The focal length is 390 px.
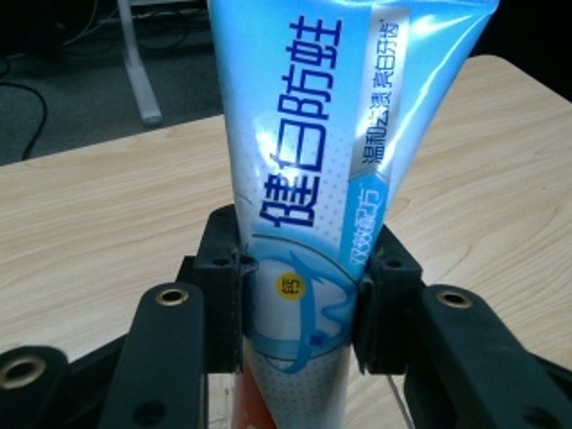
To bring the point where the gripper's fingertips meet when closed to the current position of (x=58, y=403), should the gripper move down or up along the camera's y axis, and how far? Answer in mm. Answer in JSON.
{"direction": "down", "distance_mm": 20}

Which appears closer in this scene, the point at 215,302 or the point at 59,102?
the point at 215,302

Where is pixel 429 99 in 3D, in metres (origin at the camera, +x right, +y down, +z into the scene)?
(0.028, -0.023, 0.080)

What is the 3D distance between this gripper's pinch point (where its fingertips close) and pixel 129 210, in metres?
0.24

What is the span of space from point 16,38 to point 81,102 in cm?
33.0

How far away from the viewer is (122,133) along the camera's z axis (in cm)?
127.2

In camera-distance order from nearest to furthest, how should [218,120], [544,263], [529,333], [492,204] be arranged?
[529,333] < [544,263] < [492,204] < [218,120]

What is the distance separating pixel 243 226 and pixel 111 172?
29.7cm

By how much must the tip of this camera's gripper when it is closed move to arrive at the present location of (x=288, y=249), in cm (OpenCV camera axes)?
(0.1, 0.0, -3.2)

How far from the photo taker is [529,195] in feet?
1.27

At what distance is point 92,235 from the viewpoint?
297mm

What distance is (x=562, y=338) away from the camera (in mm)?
297

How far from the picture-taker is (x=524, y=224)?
362 millimetres

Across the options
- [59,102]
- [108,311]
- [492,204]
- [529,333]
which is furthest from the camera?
[59,102]

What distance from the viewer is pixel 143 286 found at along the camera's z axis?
27.6 cm

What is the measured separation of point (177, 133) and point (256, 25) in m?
0.33

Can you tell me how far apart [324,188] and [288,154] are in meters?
0.01

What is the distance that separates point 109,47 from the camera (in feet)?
5.14

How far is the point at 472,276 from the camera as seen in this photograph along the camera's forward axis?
1.049 ft

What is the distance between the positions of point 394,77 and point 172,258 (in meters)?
0.25

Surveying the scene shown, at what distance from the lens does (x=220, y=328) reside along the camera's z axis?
7.9 centimetres

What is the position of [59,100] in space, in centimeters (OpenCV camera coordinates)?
(-81.7, -41.1, 133.1)

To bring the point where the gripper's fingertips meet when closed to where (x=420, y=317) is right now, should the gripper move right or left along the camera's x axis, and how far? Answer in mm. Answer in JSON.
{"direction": "right", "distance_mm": 25}

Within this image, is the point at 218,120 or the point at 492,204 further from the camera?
the point at 218,120

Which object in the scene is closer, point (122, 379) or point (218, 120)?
point (122, 379)

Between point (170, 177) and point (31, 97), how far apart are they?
4.384 ft

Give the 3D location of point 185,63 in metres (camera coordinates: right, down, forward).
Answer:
(-0.417, -0.622, 1.565)
